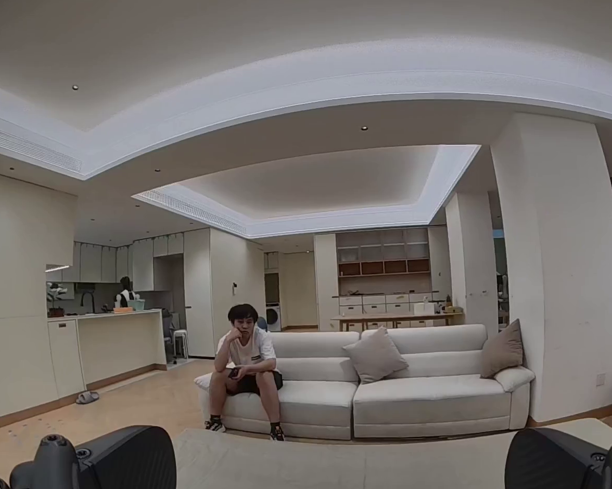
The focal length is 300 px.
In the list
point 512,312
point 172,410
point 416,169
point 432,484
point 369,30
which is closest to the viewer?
point 432,484

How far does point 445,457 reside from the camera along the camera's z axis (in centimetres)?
81.1

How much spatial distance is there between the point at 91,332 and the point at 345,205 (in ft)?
14.833

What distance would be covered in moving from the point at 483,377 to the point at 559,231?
126.0cm

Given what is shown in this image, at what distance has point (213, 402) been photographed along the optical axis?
2.036 m

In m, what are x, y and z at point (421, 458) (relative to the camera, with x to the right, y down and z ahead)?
(0.415, 0.789, 0.836)

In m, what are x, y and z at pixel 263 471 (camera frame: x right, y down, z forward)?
(-0.183, 0.819, 0.861)

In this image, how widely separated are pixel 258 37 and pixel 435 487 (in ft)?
8.104

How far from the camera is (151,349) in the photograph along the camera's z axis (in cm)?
407.3

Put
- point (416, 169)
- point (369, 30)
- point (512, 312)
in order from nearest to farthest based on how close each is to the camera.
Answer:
1. point (369, 30)
2. point (512, 312)
3. point (416, 169)

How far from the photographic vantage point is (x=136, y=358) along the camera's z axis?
12.266 feet

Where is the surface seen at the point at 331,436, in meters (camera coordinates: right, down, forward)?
(0.155, 1.400, 1.850)

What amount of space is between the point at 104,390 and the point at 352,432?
3205mm

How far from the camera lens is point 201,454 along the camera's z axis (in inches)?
38.49

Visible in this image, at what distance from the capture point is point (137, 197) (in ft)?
10.967

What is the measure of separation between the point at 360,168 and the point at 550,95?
2447 millimetres

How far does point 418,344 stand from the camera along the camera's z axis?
233.2cm

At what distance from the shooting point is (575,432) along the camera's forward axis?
0.668 metres

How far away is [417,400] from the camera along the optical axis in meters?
1.715

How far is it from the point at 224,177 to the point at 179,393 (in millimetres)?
2795

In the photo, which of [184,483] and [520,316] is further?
[520,316]

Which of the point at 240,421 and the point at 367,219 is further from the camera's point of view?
the point at 367,219

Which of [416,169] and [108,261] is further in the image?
[108,261]
